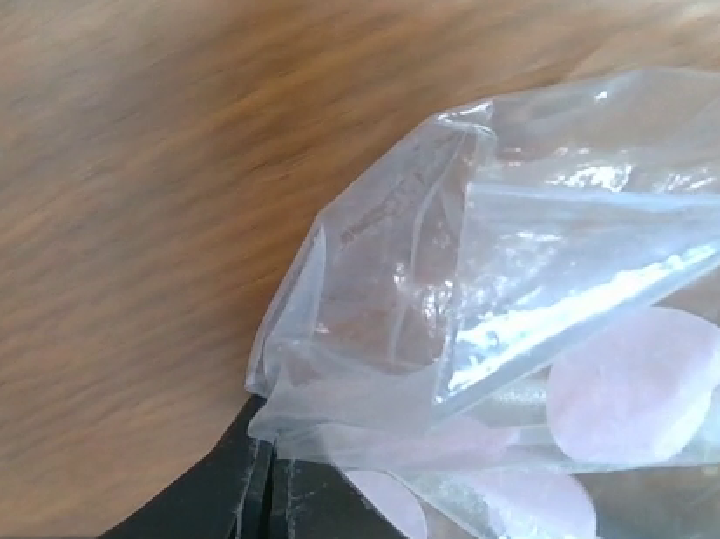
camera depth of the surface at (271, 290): 13.3 cm.
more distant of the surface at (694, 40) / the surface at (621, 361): The surface at (621, 361).
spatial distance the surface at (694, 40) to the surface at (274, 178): 7.2 cm.
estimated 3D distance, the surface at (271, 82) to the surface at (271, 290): 4.0 cm.
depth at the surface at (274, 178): 12.1 cm.
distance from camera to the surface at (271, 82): 11.2 cm.
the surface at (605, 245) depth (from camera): 12.6 cm.
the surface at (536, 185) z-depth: 12.2 cm.
